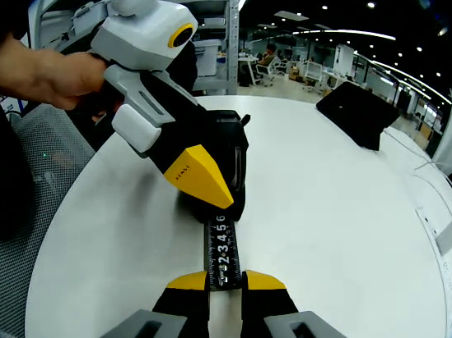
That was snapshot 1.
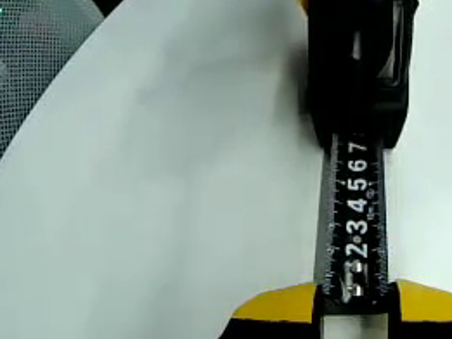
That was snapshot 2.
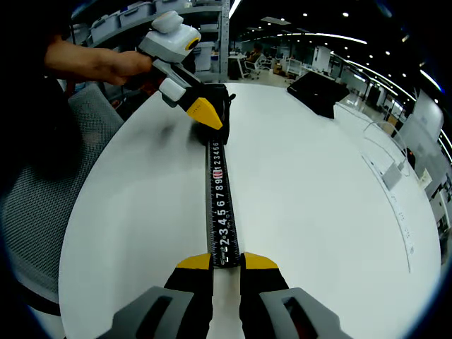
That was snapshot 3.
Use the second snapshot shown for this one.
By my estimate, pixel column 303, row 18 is 25.8 cm from the camera.
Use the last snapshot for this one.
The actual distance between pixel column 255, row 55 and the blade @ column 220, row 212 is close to 486.2 cm.
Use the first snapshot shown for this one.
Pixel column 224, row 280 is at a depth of 9.7 cm.
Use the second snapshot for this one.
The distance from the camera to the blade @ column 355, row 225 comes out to 13.5 cm.
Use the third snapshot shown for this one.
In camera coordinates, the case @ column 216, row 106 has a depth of 19.8 cm.
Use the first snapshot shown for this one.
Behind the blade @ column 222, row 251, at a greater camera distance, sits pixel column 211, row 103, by 34.3 cm.
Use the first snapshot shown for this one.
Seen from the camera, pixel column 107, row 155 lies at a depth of 26.3 cm.
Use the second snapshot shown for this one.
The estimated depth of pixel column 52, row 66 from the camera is 30.7 cm.
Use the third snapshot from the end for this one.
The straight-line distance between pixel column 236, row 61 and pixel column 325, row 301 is 100.6 cm.
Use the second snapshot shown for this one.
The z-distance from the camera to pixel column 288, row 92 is 20.9 cm.
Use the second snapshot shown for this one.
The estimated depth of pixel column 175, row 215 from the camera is 17.6 cm.
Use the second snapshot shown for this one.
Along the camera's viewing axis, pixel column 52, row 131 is 23.9 cm out.
